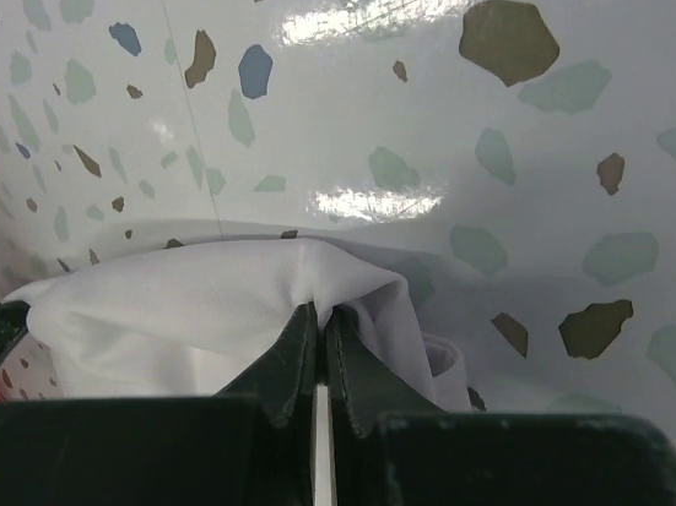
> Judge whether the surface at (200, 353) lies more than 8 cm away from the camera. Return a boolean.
true
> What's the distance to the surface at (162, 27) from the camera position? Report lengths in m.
0.152 m
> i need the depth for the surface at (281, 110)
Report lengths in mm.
141 mm
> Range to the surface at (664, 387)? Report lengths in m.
0.115 m
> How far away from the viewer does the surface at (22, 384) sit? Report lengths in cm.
38.6 cm
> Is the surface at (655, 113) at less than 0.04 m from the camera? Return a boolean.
false
